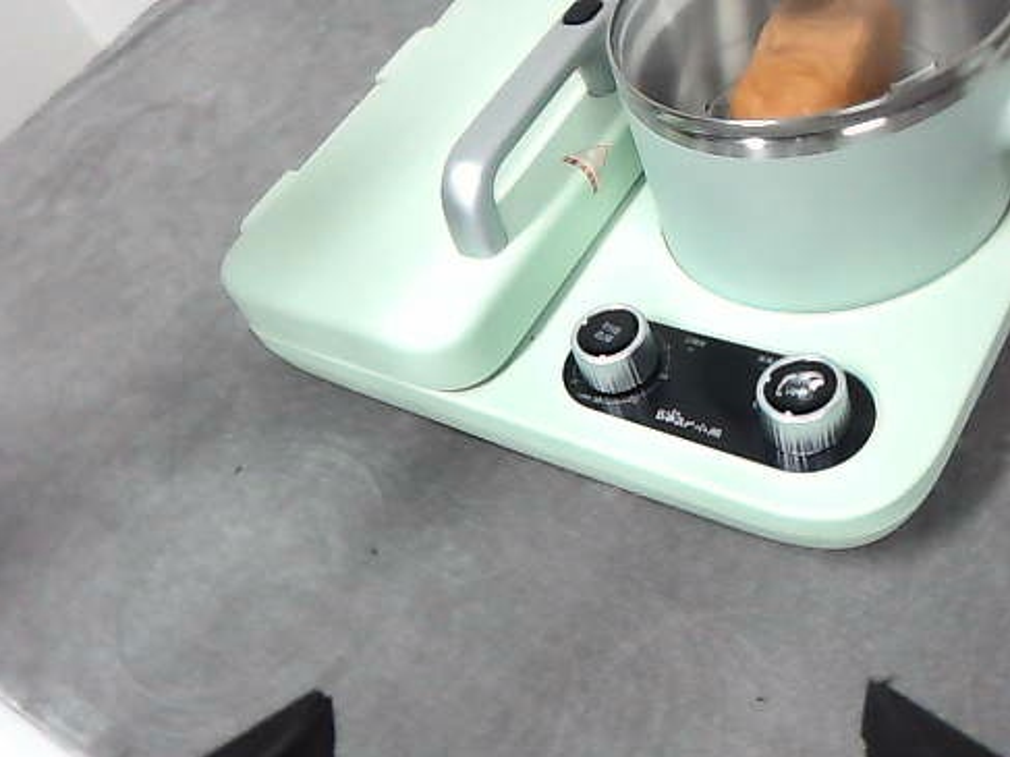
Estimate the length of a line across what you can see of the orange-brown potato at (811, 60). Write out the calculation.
True size: about 6.0 cm
Endpoints: (749, 60), (901, 60)
Size in pixels = 901 - 749 = 152 px
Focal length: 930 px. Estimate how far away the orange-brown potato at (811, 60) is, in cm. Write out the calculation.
Depth = focal length * true size / size in pixels = 930 * 6.0 / 152 = 36.7 cm
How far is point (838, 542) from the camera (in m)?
0.347
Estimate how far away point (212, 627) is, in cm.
44.9
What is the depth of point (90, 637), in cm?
46.5
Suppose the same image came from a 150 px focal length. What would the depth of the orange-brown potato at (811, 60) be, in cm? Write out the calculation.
Depth = focal length * true size / size in pixels = 150 * 6.0 / 152 = 5.9 cm
